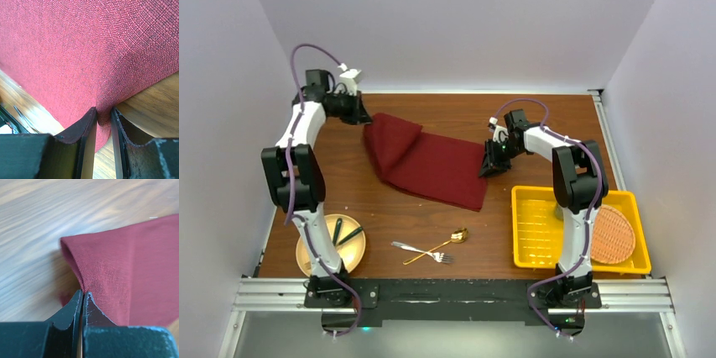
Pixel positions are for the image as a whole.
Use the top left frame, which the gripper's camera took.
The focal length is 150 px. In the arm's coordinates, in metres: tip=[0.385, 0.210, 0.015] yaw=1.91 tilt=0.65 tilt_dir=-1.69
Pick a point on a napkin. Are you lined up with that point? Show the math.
Napkin: at (94, 56)
Where the gripper would land if it went straight down: (103, 109)
Gap right in the picture: about -0.011 m
Gap up in the picture: about 0.054 m
Picture right, in the arm's axes = (cos(yaw), sin(yaw)) = (cos(1.91), sin(1.91)) = (-0.333, 0.943)
Picture up, in the arm's axes = (-sin(yaw), cos(yaw)) = (-0.943, -0.333)
Move = gap right * picture right + gap up * picture up = -0.011 * (-0.333, 0.943) + 0.054 * (-0.943, -0.333) = (-0.047, -0.028) m
New position = tip + move = (0.385, 0.210) + (-0.047, -0.028) = (0.338, 0.182) m
Length of the move = sqrt((-0.047)^2 + (-0.028)^2) = 0.055 m
Lined up (within 0.02 m)? 0.055 >= 0.02, so no
